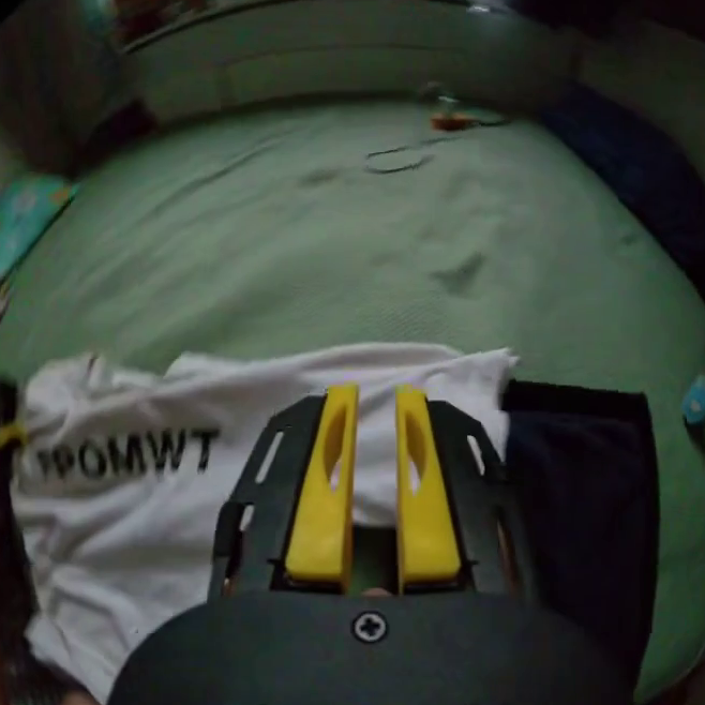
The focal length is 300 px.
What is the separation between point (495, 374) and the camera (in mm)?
282

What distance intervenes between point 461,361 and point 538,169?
746mm

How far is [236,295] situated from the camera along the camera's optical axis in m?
0.441

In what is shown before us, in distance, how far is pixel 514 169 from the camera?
2.112ft

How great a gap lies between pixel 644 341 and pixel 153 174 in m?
1.330

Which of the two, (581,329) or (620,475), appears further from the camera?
(581,329)

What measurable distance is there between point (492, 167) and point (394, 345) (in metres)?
0.625

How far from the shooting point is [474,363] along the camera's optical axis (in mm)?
288

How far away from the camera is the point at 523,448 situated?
22.5cm

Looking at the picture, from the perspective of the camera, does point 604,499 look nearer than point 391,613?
No

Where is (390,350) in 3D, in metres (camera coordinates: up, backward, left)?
(0.002, -0.341, -0.043)

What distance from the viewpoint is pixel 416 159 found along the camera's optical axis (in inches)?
26.03

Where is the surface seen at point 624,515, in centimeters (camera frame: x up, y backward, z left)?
(-16.1, -20.0, -28.4)

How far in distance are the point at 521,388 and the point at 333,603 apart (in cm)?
31.3

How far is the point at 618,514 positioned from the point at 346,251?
51.0 centimetres

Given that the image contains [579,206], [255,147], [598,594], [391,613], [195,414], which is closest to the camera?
[391,613]

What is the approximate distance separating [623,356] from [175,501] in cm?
66.4

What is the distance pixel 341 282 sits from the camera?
43.9cm

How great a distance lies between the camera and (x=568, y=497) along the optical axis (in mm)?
208

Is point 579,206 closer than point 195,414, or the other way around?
point 195,414

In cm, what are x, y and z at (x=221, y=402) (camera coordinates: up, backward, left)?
(-5.5, -33.8, 15.7)

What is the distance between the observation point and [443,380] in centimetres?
27.9

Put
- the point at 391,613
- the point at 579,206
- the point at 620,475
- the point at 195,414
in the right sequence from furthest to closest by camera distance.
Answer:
the point at 579,206, the point at 195,414, the point at 620,475, the point at 391,613
